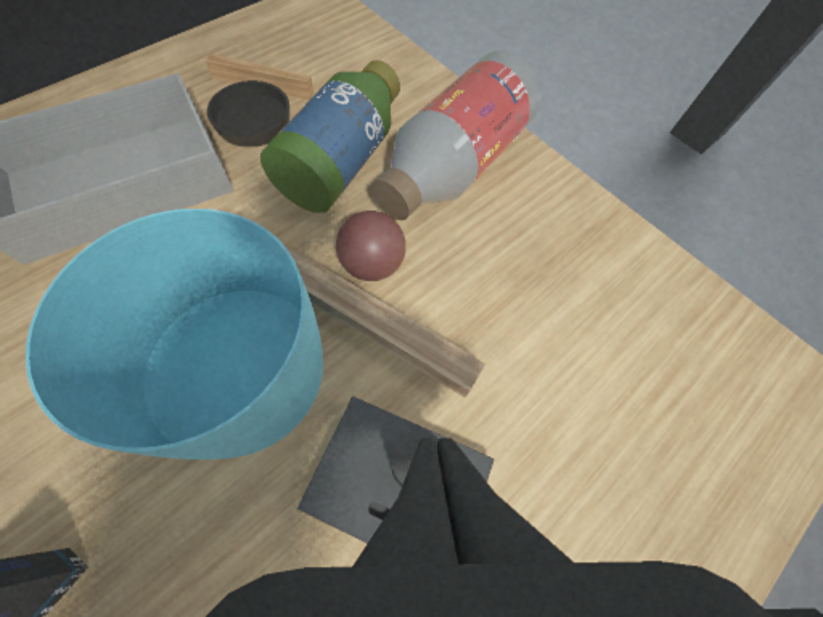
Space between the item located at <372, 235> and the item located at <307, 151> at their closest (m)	0.02
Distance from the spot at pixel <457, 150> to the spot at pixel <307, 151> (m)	0.09
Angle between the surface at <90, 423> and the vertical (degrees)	1
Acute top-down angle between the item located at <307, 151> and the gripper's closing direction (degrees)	62
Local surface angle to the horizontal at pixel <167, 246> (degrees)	89
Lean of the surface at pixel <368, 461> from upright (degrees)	90
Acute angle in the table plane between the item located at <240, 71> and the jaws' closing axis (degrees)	15
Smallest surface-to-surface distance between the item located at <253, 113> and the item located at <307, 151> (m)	0.03
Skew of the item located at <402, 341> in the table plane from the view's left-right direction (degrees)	32
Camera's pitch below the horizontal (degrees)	65
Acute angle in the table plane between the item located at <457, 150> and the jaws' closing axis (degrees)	51
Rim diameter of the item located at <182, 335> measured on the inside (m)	0.10
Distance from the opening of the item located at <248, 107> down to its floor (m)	0.01
